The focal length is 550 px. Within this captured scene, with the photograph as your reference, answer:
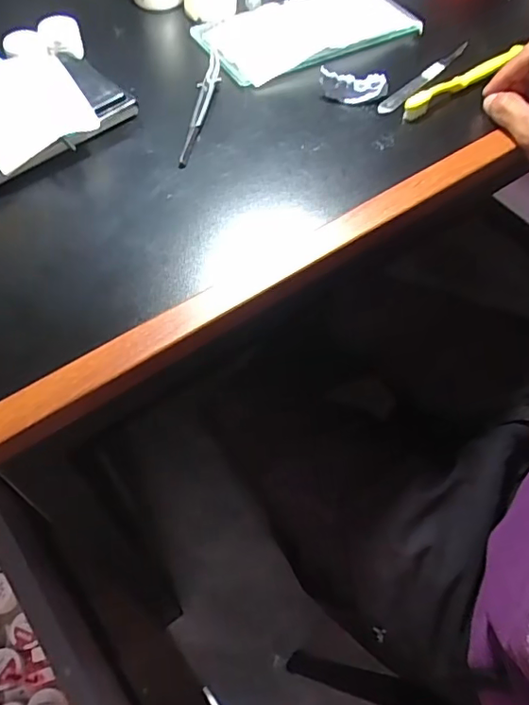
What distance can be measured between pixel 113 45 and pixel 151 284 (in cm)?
29.0

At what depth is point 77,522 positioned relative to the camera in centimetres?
98.2

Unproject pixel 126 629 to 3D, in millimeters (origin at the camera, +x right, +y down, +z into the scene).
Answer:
(-240, 480, 949)

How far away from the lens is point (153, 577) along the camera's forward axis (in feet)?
3.280

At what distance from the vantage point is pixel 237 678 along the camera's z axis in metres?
0.944

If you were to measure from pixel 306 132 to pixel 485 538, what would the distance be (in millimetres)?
390

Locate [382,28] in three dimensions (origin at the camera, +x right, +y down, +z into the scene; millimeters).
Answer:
(122, -336, 569)

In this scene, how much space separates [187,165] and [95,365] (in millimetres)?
183

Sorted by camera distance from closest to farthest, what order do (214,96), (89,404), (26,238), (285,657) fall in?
(89,404)
(26,238)
(214,96)
(285,657)

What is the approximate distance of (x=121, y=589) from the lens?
97.2 centimetres

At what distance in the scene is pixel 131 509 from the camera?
102.1 cm

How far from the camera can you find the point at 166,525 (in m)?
1.036

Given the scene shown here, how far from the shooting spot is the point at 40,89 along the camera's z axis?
0.466 meters

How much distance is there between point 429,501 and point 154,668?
666 mm

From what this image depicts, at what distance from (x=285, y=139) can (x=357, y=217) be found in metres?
0.104

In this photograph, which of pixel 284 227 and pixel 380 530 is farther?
pixel 380 530

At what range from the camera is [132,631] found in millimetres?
951

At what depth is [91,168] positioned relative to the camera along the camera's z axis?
0.422 m

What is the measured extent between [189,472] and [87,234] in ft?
2.487

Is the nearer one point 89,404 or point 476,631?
point 89,404

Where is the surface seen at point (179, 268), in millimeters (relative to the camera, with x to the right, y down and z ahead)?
(-57, -56, 367)

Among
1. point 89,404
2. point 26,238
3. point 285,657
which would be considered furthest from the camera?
point 285,657

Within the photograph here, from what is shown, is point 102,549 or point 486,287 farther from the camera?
point 486,287
